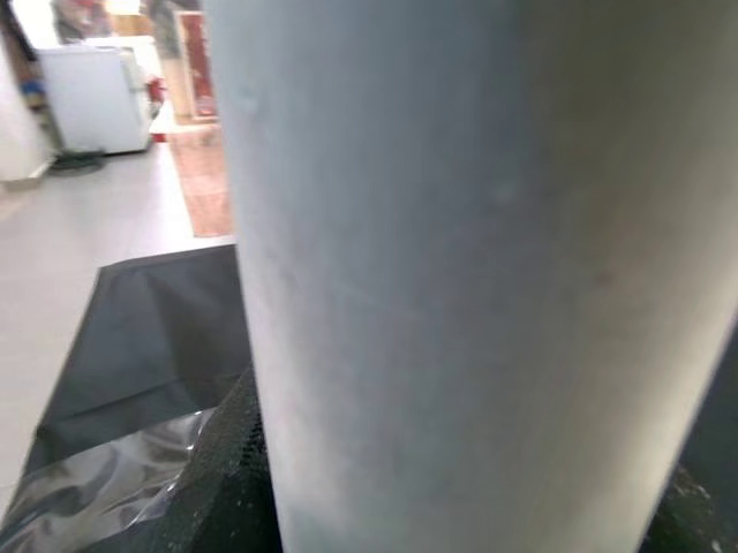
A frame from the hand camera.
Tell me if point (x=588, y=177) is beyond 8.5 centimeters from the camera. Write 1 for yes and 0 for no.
0
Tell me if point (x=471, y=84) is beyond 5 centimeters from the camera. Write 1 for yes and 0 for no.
0
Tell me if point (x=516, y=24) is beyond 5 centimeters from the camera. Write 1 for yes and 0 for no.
0
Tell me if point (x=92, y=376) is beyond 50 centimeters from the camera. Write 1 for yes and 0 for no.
0
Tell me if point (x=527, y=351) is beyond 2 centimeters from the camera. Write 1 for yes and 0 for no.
1
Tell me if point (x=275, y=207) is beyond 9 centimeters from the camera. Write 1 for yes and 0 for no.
0
